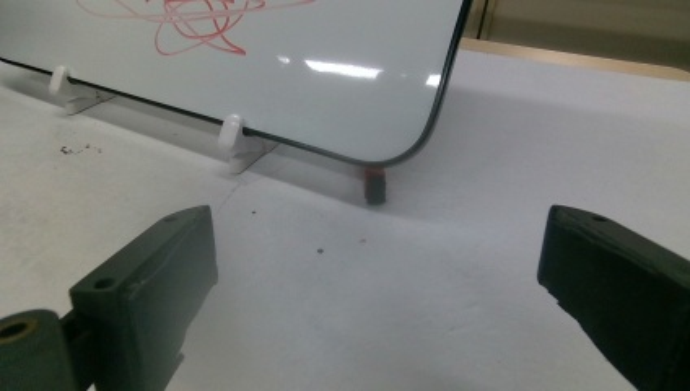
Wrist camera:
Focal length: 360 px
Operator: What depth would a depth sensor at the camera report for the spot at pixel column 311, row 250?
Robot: Close to 17.6 centimeters.
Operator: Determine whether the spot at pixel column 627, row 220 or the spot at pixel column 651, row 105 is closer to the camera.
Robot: The spot at pixel column 627, row 220 sits closer.
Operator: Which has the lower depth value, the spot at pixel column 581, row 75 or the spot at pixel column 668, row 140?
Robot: The closer one is the spot at pixel column 668, row 140.
